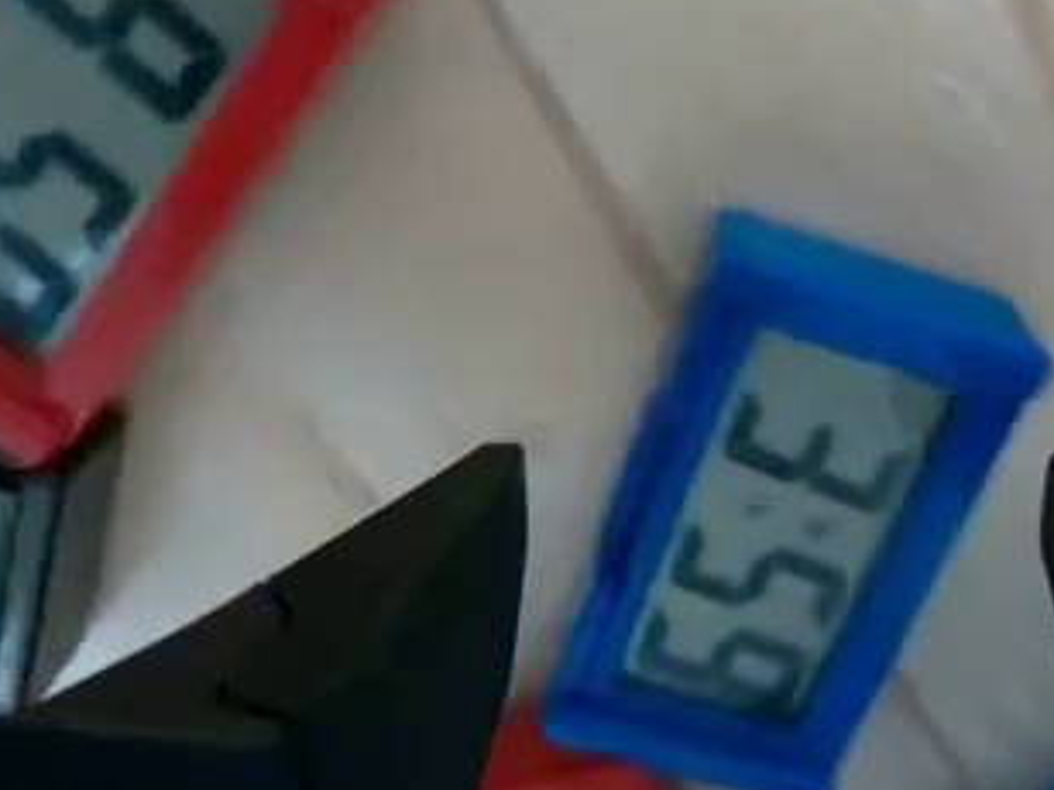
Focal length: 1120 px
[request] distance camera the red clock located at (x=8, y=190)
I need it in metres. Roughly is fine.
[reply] Around 0.11 metres
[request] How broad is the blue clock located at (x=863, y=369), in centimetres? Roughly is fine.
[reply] Around 4 centimetres
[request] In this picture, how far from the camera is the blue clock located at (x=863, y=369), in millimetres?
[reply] Around 114 millimetres
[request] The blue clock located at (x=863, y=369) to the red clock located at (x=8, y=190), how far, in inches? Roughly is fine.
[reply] Around 3 inches
